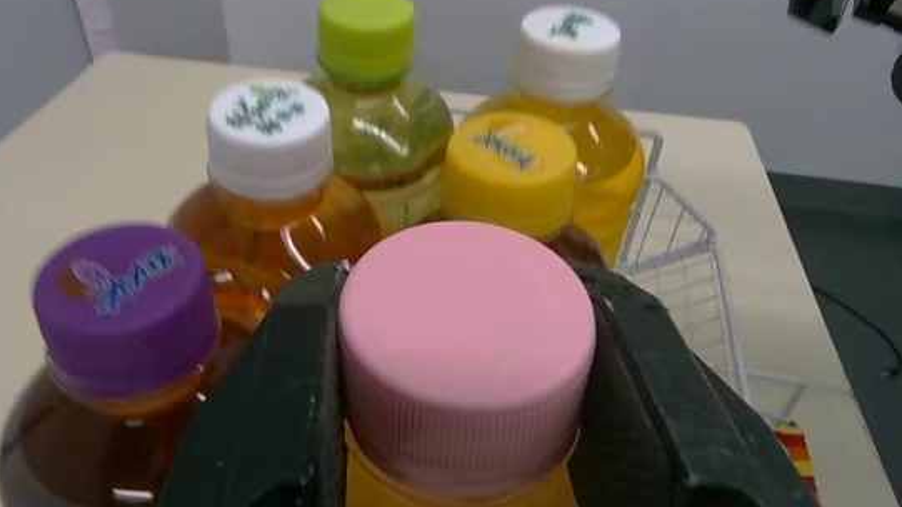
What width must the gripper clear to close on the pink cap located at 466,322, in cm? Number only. 2.8
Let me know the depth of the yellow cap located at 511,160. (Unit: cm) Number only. 14.4
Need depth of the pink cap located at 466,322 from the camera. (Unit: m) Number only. 0.078
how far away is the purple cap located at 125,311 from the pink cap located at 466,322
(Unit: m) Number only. 0.061
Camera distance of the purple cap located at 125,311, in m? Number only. 0.109
